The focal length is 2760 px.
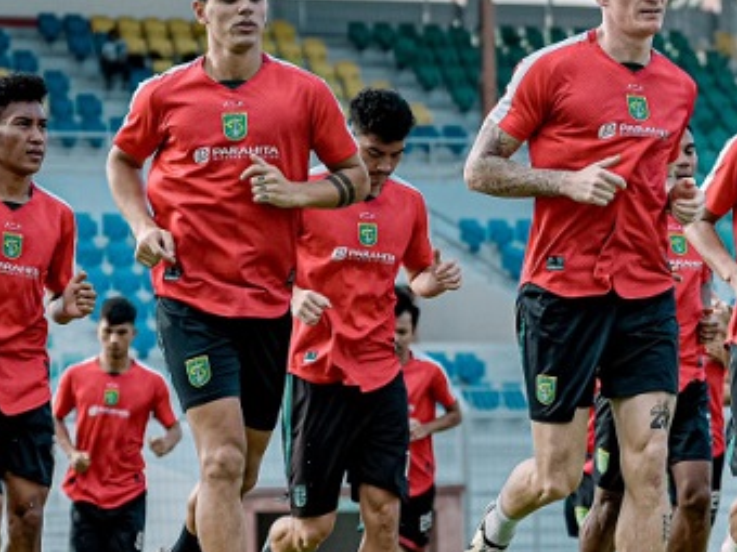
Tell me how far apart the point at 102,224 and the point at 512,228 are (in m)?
5.49

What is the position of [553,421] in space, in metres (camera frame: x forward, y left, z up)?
(11.03, -0.74, -0.58)

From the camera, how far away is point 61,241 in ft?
42.1

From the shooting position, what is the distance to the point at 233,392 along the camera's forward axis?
10730mm

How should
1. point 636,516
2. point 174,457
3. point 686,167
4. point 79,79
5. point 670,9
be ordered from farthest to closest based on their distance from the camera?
1. point 670,9
2. point 79,79
3. point 174,457
4. point 686,167
5. point 636,516

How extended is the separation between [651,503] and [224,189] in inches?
81.6

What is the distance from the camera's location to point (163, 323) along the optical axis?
429 inches

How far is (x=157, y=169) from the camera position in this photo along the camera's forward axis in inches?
434

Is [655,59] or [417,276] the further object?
[417,276]

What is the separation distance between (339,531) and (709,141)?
14.4m

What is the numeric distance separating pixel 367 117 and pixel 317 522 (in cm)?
193

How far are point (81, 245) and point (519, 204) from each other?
771 centimetres

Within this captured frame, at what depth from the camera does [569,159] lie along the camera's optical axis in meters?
11.1

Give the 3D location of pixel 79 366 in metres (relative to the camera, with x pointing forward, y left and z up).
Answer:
(18.90, 1.98, -0.62)

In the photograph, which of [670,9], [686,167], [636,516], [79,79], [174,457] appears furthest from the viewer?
[670,9]

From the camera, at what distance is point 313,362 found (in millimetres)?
13045

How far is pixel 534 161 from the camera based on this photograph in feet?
36.8

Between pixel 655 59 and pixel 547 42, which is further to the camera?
pixel 547 42

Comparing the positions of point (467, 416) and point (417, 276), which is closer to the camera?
point (417, 276)

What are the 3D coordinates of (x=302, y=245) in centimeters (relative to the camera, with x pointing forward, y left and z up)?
(1345, 32, 15)

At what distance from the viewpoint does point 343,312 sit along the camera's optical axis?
13.1 metres

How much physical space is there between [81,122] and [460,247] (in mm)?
5600

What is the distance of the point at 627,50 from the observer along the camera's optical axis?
11096 mm
